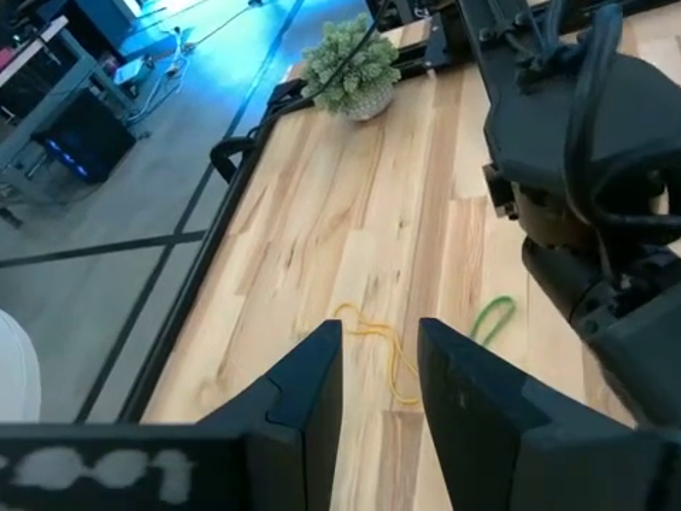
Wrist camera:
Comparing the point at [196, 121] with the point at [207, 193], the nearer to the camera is the point at [207, 193].
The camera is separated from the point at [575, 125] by 0.14 metres.
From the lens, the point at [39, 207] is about 3.63 metres away.
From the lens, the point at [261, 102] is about 3.01 metres away.
